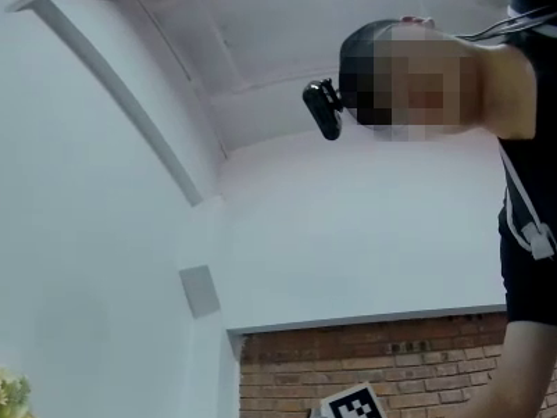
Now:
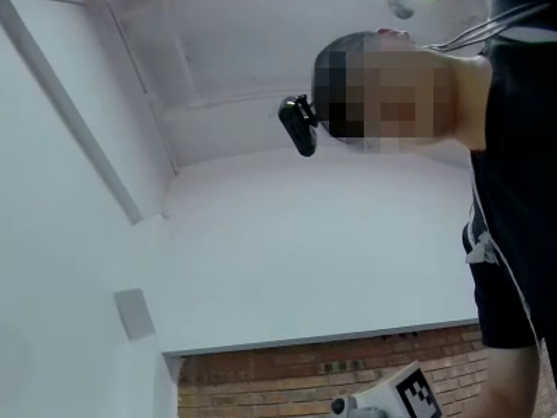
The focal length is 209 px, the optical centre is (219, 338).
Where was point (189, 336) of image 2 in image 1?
[254, 313]
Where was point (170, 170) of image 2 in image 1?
[220, 153]
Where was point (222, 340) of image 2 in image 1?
[289, 317]
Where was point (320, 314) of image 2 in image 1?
[388, 291]
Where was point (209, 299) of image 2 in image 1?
[273, 276]
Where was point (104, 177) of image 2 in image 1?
[163, 159]
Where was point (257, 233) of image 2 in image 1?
[318, 211]
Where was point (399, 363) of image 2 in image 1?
[465, 346]
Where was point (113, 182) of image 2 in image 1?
[171, 164]
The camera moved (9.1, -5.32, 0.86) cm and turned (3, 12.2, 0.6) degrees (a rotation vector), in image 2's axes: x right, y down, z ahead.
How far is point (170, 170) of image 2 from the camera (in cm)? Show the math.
Same point in image 1: (220, 153)
Lens distortion: too large to triangulate
Estimated depth ≈ 141.5 cm
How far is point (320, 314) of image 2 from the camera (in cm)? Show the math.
Same point in image 1: (388, 291)
Lens distortion: too large to triangulate
Estimated depth ≈ 83.3 cm
